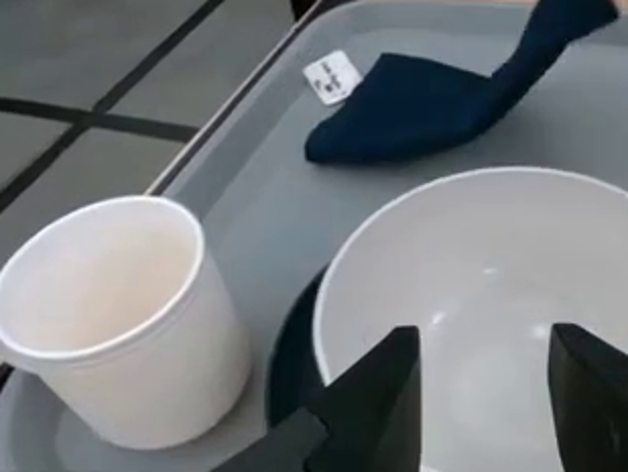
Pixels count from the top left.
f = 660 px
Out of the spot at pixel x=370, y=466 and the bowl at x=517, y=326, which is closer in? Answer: That's the spot at pixel x=370, y=466.
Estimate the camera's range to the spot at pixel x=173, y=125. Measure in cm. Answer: 207 cm or so.
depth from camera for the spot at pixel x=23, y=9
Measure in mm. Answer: I'd say 2899 mm.
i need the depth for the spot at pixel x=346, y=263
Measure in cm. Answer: Approximately 27 cm.
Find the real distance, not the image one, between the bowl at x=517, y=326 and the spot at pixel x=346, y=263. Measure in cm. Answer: That's roughly 10 cm.
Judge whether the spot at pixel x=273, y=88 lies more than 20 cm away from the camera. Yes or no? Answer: Yes.
